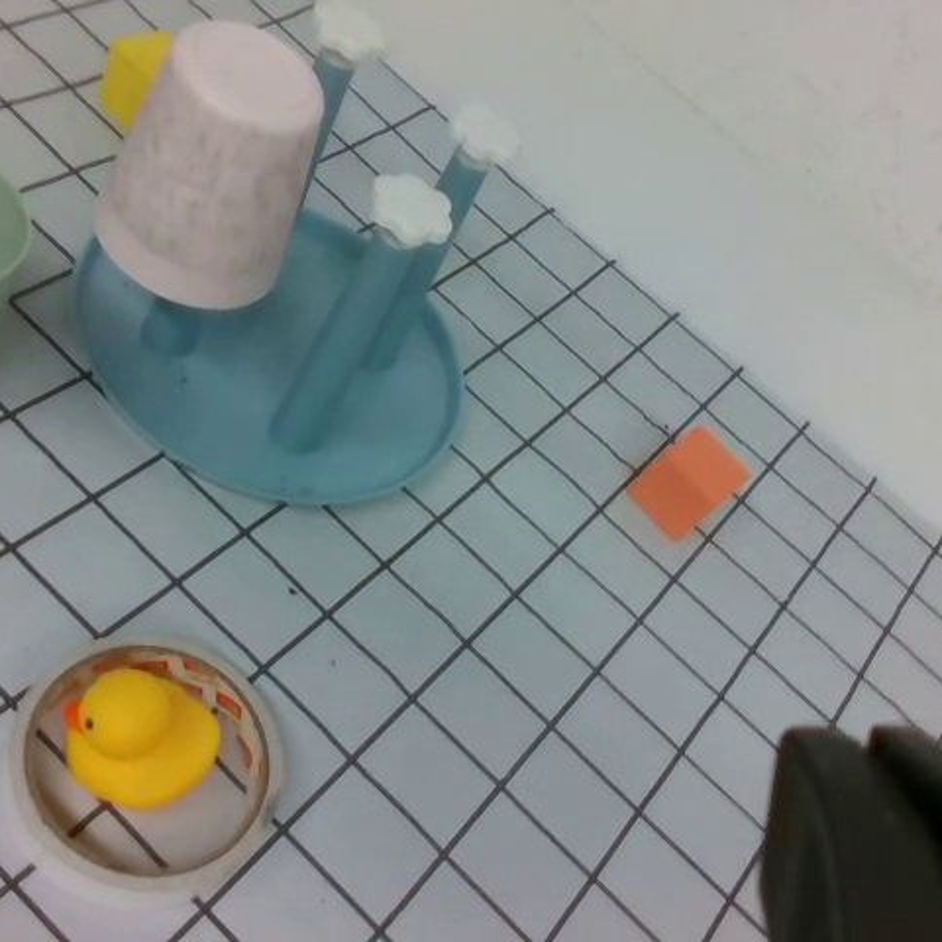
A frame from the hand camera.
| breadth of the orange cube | 0.048 m |
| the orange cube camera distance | 0.559 m |
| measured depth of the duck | 0.375 m |
